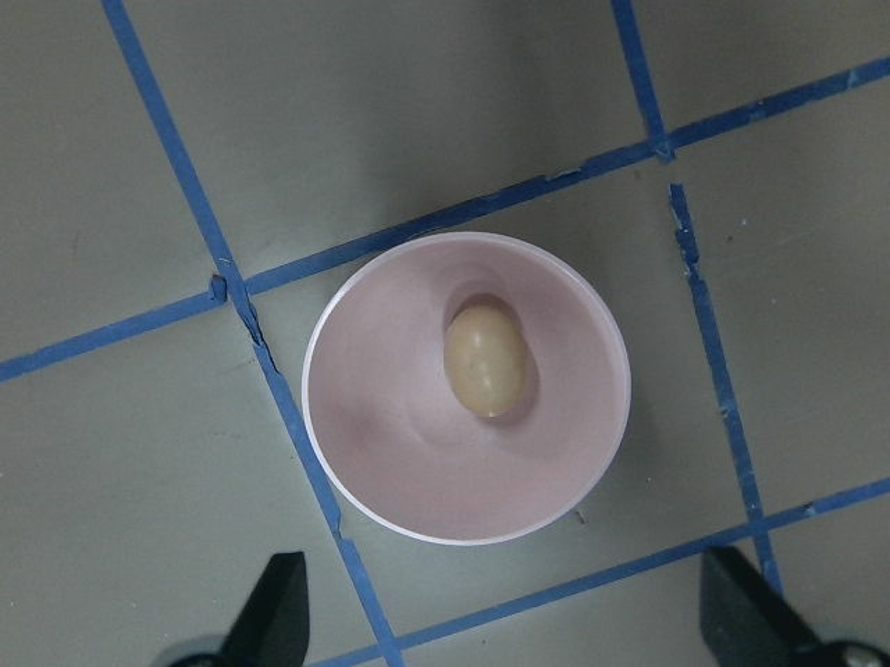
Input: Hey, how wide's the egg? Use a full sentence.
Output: The egg has a width of 4.2 centimeters.
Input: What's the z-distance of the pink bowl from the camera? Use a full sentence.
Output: Looking through the camera, the pink bowl is about 34.2 centimeters away.
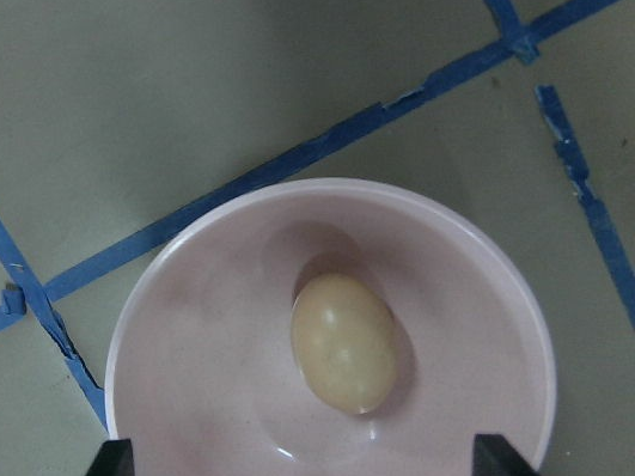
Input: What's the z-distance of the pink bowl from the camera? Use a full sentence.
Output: Looking through the camera, the pink bowl is about 23.6 centimeters away.
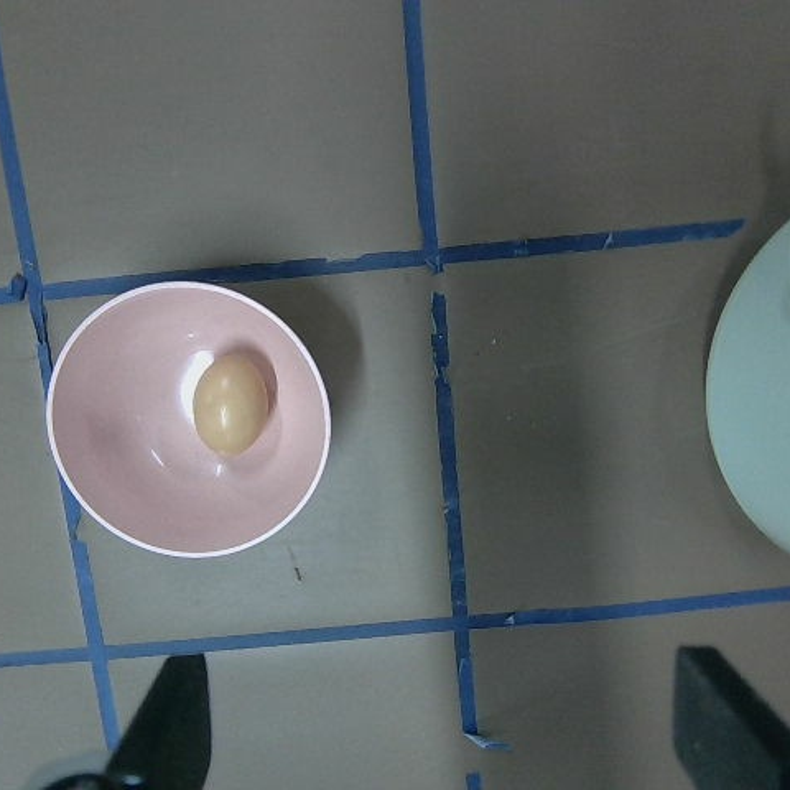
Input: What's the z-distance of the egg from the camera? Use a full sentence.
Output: Looking through the camera, the egg is about 42.9 centimeters away.
